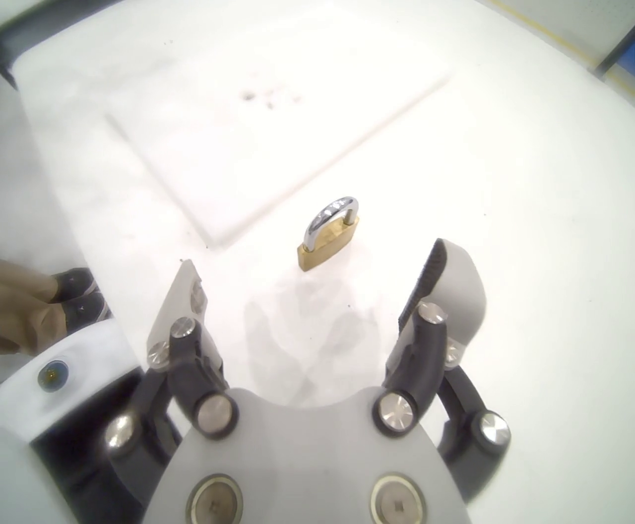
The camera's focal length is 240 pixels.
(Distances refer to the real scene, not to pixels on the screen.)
Euclidean distance point (87, 204) to point (309, 327):
20.8 centimeters
point (139, 104) depth from viewpoint:
22.9 centimeters
far object point (152, 186) vs point (549, 386):
point (152, 186)
viewer distance to point (309, 327):
15.8 centimeters
closest between point (179, 331) and point (87, 204):
point (179, 331)
